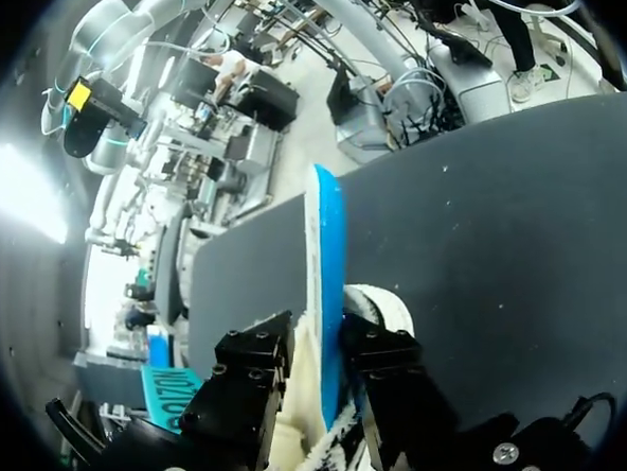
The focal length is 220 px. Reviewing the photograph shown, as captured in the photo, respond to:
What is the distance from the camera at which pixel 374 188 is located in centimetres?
20.2

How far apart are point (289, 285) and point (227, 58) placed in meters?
2.678

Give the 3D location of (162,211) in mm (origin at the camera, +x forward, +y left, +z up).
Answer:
(3587, 2903, 452)

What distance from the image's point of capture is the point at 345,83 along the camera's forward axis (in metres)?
0.843

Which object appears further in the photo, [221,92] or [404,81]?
[221,92]

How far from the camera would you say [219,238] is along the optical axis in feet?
1.592

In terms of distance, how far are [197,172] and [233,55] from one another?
206.9 centimetres

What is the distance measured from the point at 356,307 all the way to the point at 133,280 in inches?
204.44

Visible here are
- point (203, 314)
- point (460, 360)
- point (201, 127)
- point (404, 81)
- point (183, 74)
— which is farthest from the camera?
point (201, 127)

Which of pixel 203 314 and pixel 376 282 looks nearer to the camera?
pixel 376 282

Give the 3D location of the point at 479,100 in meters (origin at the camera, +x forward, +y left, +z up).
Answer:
(0.538, -0.607, 0.496)

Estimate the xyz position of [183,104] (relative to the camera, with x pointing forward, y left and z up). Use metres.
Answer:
(1.698, 1.316, 1.317)

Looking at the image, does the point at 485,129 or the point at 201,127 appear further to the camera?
the point at 201,127

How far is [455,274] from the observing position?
13.1 cm

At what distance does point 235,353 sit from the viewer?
73 mm

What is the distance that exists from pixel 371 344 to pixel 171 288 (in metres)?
1.274

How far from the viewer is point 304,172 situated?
157.4 centimetres

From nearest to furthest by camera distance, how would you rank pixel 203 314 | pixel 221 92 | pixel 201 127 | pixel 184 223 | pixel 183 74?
pixel 203 314, pixel 184 223, pixel 183 74, pixel 221 92, pixel 201 127

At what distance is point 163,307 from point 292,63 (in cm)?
332.2

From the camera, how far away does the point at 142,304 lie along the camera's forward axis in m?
3.647

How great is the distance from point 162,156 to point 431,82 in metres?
3.619

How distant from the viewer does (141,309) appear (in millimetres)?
3572

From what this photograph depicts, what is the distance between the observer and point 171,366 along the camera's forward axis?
0.976 metres
